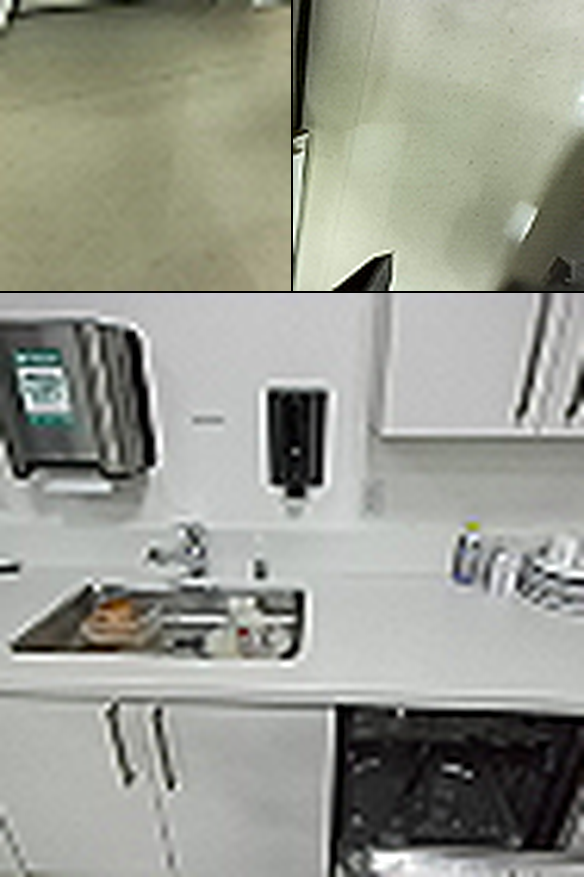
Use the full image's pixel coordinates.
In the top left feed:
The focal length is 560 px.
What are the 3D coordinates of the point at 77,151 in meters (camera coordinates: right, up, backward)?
(-0.129, -0.012, -1.076)

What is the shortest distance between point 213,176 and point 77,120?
31.6 centimetres

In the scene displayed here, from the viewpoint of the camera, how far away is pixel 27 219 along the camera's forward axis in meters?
0.981

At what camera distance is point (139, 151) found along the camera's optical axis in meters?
1.139

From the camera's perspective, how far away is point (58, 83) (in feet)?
3.686

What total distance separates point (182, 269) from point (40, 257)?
27.7 centimetres

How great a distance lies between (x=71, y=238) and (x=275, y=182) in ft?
1.678

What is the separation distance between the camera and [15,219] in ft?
3.187

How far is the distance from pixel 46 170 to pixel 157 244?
0.252 m

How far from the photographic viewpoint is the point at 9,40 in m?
1.104

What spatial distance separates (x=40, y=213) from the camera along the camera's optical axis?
3.261 ft

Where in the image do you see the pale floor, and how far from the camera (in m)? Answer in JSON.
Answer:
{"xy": [33, 232], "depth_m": 0.976}

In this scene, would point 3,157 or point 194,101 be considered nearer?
point 3,157

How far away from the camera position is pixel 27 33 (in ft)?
3.754

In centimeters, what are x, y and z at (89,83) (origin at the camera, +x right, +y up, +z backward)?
(-11.4, 12.8, -115.7)

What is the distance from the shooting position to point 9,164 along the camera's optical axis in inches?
39.70

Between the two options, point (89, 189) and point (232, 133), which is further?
point (232, 133)
